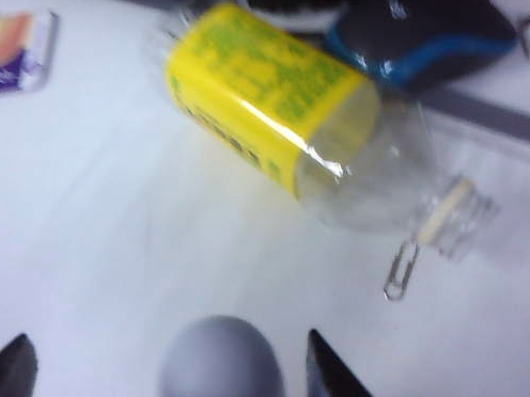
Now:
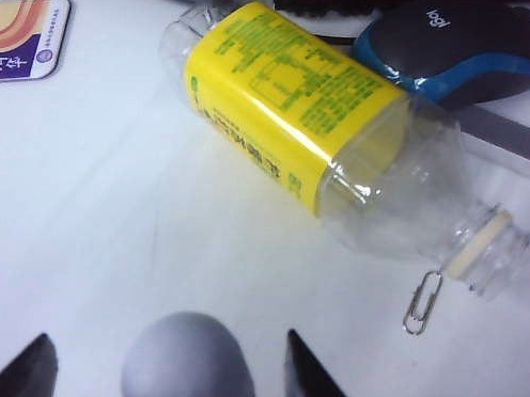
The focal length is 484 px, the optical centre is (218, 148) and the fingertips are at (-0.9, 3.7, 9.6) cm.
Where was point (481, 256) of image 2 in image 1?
[447, 222]
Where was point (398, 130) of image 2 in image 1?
[365, 114]
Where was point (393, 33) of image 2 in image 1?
[359, 26]
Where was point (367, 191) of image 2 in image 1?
[340, 172]
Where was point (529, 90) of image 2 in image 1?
[486, 69]
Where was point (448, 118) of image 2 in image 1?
[410, 100]
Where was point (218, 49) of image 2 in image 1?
[195, 50]
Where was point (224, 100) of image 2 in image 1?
[204, 97]
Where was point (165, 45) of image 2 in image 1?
[146, 50]
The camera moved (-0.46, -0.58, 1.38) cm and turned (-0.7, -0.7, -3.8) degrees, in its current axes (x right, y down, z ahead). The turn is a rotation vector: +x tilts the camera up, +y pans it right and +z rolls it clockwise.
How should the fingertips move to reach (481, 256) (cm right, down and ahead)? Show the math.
In image 1: (447, 222)
Lens distortion: small
Without the rotation = (447, 222) rotated by (0.7, 0.7, 3.8) degrees = (449, 232)
Disparity in x = 449 - 481 = -32 px
Pixels from centre = 449 - 218 = 231 px
Depth = (focal length × move right - pixels from centre × move ahead) / disparity = (484 × (-0.46) - 231 × 1.38) / (-32) = (-222.64 - 318.78) / (-32) = -541.42 / (-32) = 16.9 cm
Right of the camera = (x - centre x) × depth / focal length = (481 - 218) × 16.9 / 484 = 9.2 cm
Down from the camera = (y - centre y) × depth / focal length = (256 - 148) × 16.9 / 484 = 3.8 cm
From the fingertips = (right, down, depth) - fingertips = (9.2, 3.8, 16.9) - (-0.9, 3.7, 9.6) = (10.1, 0.1, 7.3) cm
Is that point where the fingertips would close? no
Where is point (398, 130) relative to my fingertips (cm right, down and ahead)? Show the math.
In image 1: (365, 114)
Lens distortion: small
Without the rotation = (365, 114) rotated by (0.7, 0.7, 3.8) degrees = (374, 118)
Disparity in x = 374 - 398 = -24 px
Pixels from centre = 374 - 218 = 156 px
Depth = (focal length × move right - pixels from centre × move ahead) / disparity = (484 × (-0.46) - 156 × 1.38) / (-24) = (-222.64 - 215.28) / (-24) = -437.92 / (-24) = 18.2 cm
Right of the camera = (x - centre x) × depth / focal length = (398 - 218) × 18.2 / 484 = 6.8 cm
Down from the camera = (y - centre y) × depth / focal length = (130 - 148) × 18.2 / 484 = -0.7 cm
From the fingertips = (right, down, depth) - fingertips = (6.8, -0.7, 18.2) - (-0.9, 3.7, 9.6) = (7.7, -4.4, 8.6) cm
Is that point where the fingertips would close? no
